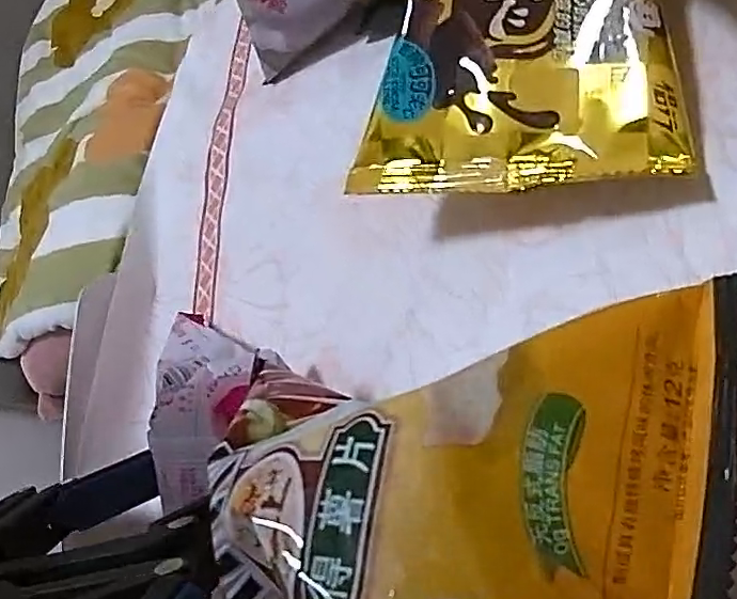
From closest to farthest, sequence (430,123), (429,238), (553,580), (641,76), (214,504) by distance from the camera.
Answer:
(553,580) → (214,504) → (641,76) → (430,123) → (429,238)

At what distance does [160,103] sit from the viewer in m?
0.87

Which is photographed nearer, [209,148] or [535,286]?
[535,286]

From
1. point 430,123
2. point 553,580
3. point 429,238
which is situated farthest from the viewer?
point 429,238

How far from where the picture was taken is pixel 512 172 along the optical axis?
146 mm

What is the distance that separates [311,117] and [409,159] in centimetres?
11.4

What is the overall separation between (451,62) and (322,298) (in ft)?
0.31

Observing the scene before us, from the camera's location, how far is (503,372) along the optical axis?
3.87 inches

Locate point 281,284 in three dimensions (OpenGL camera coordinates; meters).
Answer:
(-0.032, 0.006, -0.243)

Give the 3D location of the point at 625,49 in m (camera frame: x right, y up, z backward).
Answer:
(0.056, 0.060, -0.137)

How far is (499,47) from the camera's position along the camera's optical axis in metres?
0.15

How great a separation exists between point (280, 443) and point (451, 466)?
0.03 metres

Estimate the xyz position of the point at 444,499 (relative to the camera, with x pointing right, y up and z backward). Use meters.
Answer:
(0.010, -0.028, -0.088)

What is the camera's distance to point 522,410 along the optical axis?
9.5 centimetres

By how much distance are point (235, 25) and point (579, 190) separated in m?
0.27

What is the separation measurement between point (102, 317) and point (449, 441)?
255 mm

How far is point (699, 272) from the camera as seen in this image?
0.13 metres

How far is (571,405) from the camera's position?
0.10 m

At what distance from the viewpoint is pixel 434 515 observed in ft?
0.29

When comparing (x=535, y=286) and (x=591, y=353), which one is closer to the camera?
(x=591, y=353)

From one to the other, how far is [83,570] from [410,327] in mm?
110

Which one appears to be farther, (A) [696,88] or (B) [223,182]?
(B) [223,182]

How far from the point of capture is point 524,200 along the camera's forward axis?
169mm
